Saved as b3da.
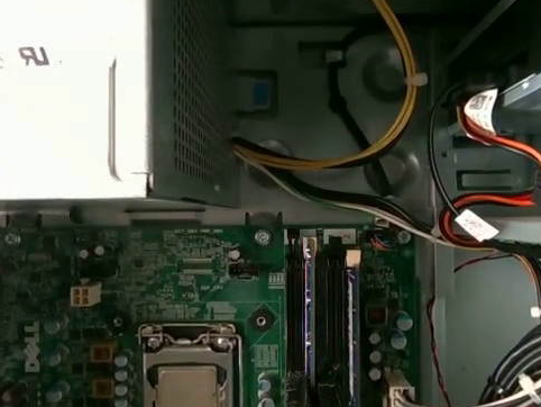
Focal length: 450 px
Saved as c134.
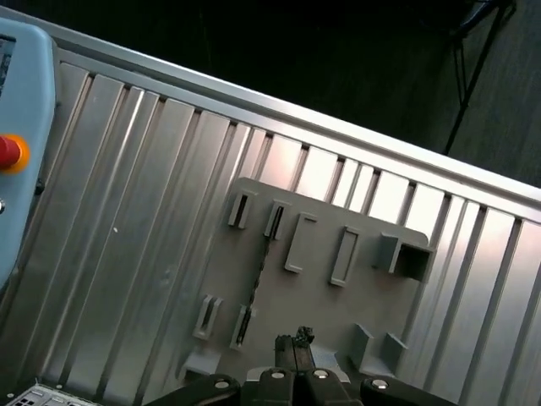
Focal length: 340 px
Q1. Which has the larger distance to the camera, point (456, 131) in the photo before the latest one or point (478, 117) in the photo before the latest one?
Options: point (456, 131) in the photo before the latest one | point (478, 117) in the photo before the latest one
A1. point (456, 131) in the photo before the latest one

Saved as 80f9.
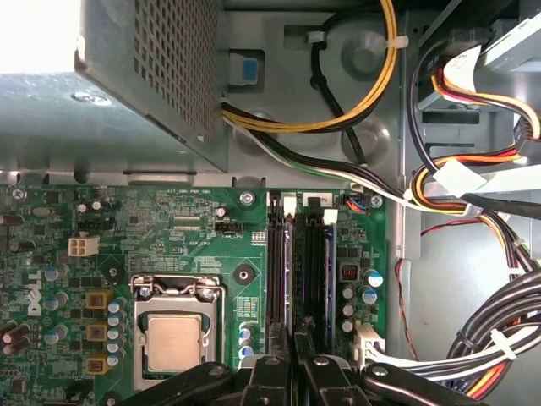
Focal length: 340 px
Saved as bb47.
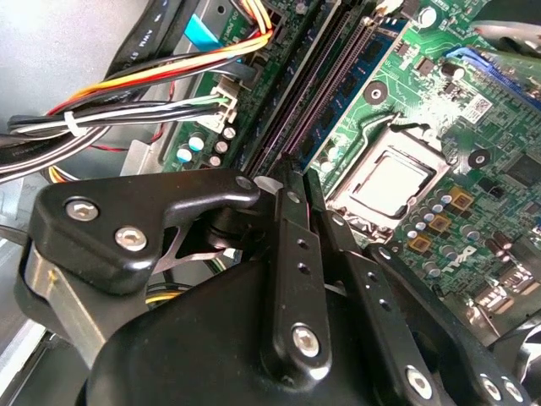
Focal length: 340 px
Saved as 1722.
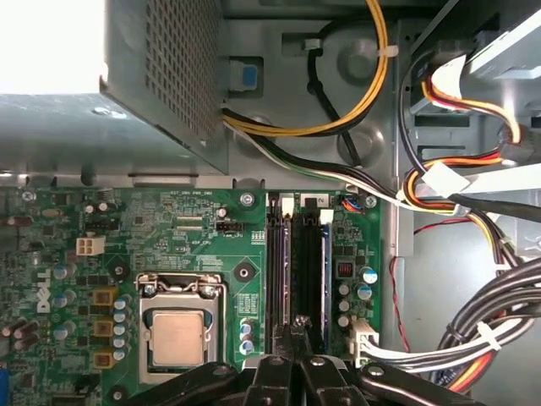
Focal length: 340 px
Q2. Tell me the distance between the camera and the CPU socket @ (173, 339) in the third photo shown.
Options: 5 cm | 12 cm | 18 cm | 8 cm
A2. 18 cm

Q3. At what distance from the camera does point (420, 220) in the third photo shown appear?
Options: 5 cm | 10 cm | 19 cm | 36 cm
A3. 19 cm

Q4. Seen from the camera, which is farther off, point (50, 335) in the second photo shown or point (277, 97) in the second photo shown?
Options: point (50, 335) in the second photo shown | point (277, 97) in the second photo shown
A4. point (277, 97) in the second photo shown

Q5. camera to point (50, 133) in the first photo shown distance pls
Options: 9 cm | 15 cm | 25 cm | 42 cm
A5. 9 cm

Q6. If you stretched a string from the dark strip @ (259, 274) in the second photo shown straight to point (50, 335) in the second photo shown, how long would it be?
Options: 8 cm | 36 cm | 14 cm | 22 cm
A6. 22 cm

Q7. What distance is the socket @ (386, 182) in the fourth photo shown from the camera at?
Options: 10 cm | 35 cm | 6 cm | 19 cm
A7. 19 cm

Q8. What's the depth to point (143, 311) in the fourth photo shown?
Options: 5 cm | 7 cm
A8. 7 cm

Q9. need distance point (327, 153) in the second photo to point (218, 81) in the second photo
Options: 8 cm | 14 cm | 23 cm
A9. 14 cm

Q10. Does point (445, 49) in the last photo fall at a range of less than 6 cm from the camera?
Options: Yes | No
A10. No

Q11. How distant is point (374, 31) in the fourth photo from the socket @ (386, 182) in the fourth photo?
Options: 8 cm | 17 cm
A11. 8 cm

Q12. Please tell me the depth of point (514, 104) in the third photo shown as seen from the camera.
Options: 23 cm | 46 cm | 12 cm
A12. 12 cm

